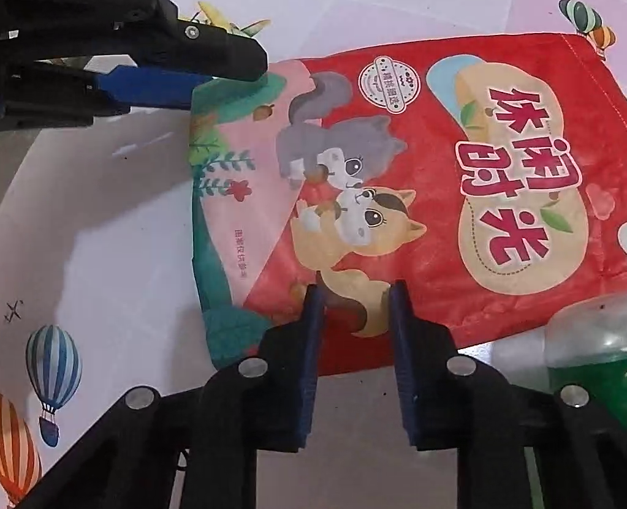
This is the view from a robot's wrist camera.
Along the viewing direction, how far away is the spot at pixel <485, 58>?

143 millimetres.

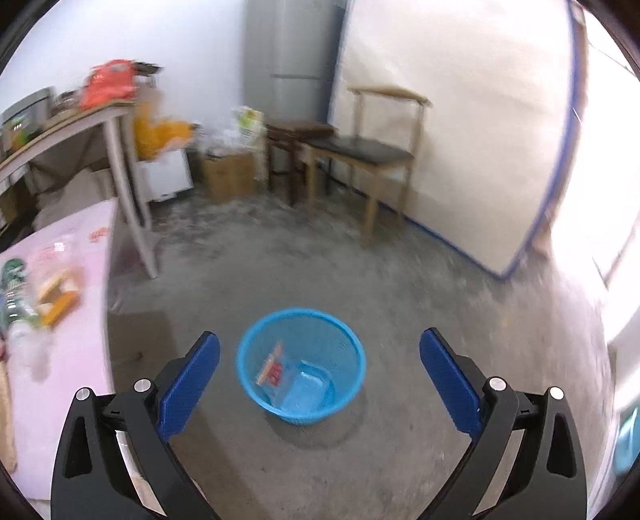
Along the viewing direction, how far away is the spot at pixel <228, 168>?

1302 millimetres.

